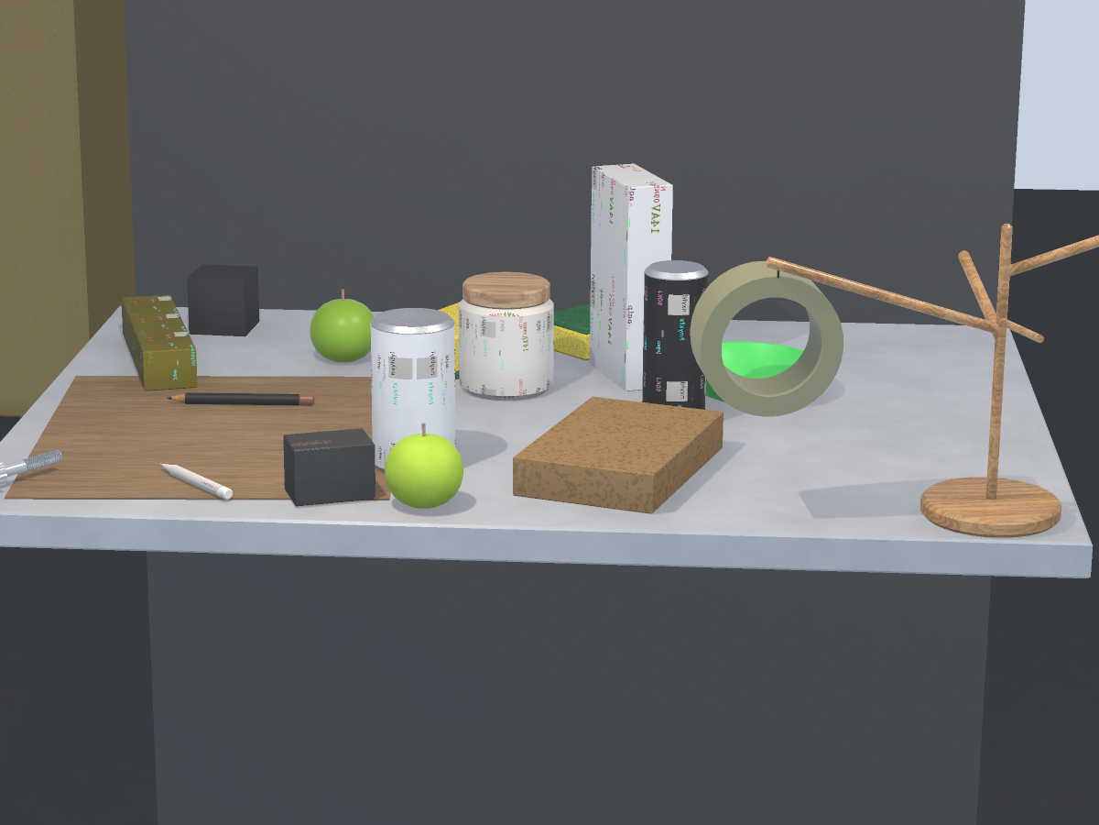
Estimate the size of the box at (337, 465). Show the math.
Physical size ≈ 6.9 cm
Endpoints: (284, 470), (375, 463)
Size in pixels = √((375 - 284)² + (470 - 463)²) = 91 px
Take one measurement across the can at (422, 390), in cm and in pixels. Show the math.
Physical size ≈ 6.4 cm
Endpoints: (372, 390), (454, 390)
Size in pixels = 454 - 372 = 82 px
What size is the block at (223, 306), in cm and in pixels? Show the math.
Physical size ≈ 6.8 cm
Endpoints: (223, 265), (223, 335)
Size in pixels = 335 - 265 = 70 px
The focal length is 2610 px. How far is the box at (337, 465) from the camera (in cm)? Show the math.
Distance = focal length · physical size / size in pixels = 2610 · 6.9 / 91 = 197.9 cm
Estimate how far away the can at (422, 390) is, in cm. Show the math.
Distance = focal length · physical size / size in pixels = 2610 · 6.4 / 82 = 203.7 cm
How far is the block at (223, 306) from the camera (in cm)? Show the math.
Distance = focal length · physical size / size in pixels = 2610 · 6.8 / 70 = 253.5 cm
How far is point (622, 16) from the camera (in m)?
2.560
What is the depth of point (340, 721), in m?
2.802
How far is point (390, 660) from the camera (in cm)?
277.7
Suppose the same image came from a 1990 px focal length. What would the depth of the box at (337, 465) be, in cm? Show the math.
Distance = focal length · physical size / size in pixels = 1990 · 6.9 / 91 = 150.9 cm
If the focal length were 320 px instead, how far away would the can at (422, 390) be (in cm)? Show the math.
Distance = focal length · physical size / size in pixels = 320 · 6.4 / 82 = 25.0 cm
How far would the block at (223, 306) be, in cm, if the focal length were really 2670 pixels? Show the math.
Distance = focal length · physical size / size in pixels = 2670 · 6.8 / 70 = 259.4 cm
